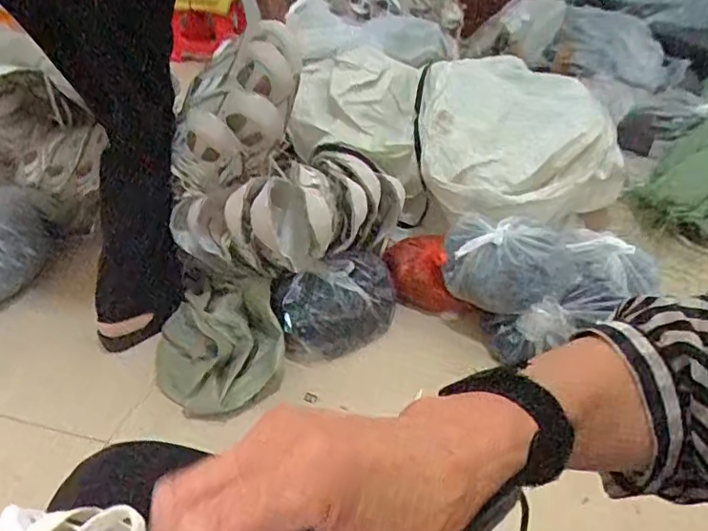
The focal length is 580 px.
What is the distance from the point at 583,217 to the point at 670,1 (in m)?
0.48

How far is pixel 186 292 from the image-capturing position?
113.3cm

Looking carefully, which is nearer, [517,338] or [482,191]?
[517,338]

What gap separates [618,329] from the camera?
0.32 m

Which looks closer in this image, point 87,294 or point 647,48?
point 87,294

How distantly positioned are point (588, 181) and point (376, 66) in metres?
0.53

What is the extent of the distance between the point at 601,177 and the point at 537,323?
47.9cm

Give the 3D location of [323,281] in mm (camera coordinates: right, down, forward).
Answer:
(-55, 29, 1064)

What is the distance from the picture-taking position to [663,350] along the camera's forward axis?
304mm

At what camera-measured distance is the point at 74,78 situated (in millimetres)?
1017

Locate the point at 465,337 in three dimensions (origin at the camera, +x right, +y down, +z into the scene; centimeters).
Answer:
(22.1, 14.3, 115.1)

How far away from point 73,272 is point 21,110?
401mm

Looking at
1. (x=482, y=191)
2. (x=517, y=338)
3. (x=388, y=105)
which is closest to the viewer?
(x=517, y=338)

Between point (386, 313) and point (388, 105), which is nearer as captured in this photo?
point (386, 313)

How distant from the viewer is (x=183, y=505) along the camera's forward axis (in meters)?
0.19

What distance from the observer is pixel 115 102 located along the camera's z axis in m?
0.99

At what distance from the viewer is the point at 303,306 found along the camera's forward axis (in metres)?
1.06

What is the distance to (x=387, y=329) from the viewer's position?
110.3 centimetres

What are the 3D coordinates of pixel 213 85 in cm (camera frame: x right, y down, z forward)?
(-27.2, -34.8, 111.7)

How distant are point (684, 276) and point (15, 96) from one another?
1.44 m

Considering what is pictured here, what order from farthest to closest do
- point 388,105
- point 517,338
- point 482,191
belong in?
point 388,105 → point 482,191 → point 517,338

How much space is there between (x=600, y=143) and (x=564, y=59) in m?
0.46

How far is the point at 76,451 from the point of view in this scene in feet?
2.98
